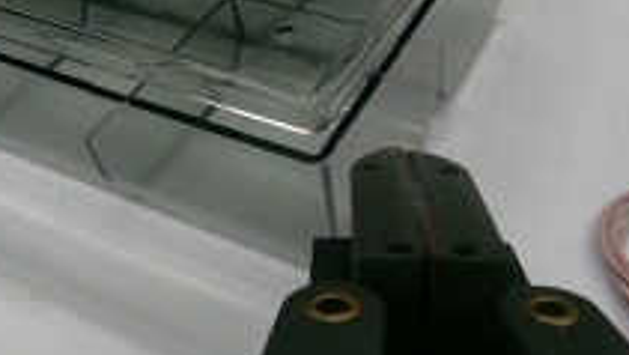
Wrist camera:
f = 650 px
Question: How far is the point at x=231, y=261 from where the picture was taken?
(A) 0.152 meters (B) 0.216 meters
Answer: (A)

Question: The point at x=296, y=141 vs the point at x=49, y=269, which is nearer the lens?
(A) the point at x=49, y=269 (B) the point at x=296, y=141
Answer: (B)

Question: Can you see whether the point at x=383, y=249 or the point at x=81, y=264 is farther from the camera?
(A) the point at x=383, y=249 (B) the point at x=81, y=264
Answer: (B)

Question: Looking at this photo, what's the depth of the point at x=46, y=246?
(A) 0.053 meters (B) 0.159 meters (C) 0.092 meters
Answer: (B)

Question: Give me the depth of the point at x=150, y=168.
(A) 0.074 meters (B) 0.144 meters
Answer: (B)

